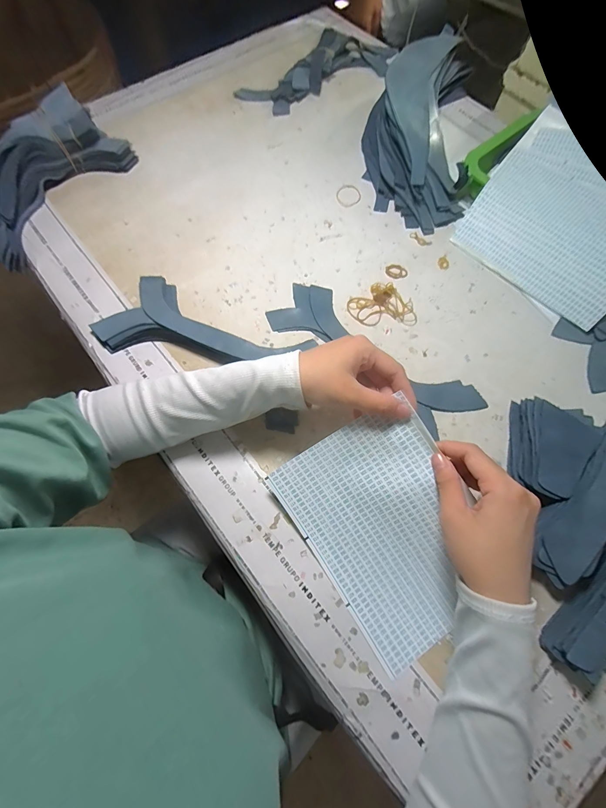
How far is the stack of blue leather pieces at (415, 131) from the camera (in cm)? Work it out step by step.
Edges: (434, 35), (428, 235)
Physical size ≈ 29.8 cm
Size in the image = √((434 − 428)² + (235 − 35)²) = 200 px
Focal length ≈ 340 px
Depth = focal length × physical size ÷ size in the image = 340 × 29.8 ÷ 200 = 50.7 cm
